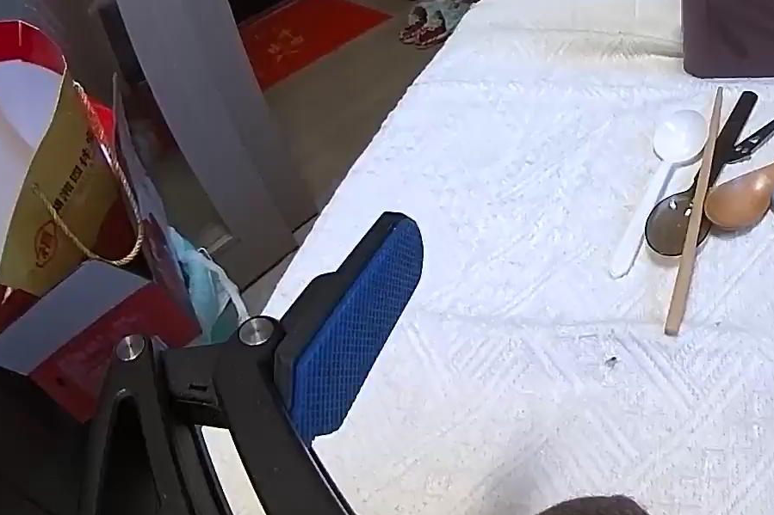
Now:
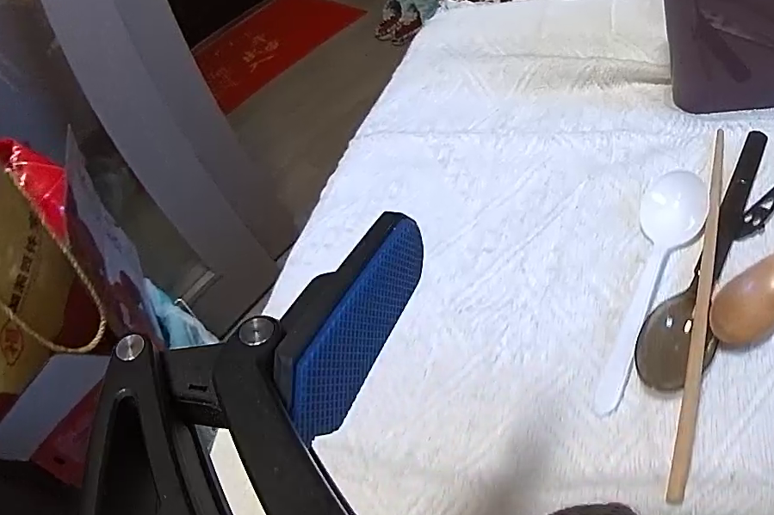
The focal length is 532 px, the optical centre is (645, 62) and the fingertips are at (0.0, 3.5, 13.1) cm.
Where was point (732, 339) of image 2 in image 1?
[722, 224]
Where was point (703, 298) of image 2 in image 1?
[700, 195]
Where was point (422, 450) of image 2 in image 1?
[463, 303]
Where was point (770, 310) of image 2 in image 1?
[752, 208]
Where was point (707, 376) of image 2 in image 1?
[701, 249]
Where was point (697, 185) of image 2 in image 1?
[700, 121]
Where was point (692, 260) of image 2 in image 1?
[692, 172]
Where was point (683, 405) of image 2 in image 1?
[680, 265]
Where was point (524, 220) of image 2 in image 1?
[560, 143]
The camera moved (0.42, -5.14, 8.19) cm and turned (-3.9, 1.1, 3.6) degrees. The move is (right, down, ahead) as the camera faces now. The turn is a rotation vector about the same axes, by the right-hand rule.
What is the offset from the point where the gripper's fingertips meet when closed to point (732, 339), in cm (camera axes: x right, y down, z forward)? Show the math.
Match in image 1: (722, 224)
Lens distortion: too large to triangulate
Depth ≈ 20.0 cm
Right of the camera ≈ 3.6 cm
Down from the camera ≈ 11.7 cm
Offset = (right, down, depth) - fingertips = (3.6, 11.7, 20.0) - (0.0, 3.5, 13.1) = (3.6, 8.2, 6.9) cm
Between the fingers? no
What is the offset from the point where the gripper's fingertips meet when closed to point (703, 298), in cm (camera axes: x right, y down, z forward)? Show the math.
Match in image 1: (700, 195)
Lens distortion: too large to triangulate
Depth ≈ 21.7 cm
Right of the camera ≈ 2.6 cm
Down from the camera ≈ 10.4 cm
Offset = (right, down, depth) - fingertips = (2.6, 10.4, 21.7) - (0.0, 3.5, 13.1) = (2.6, 6.9, 8.6) cm
Between the fingers? no
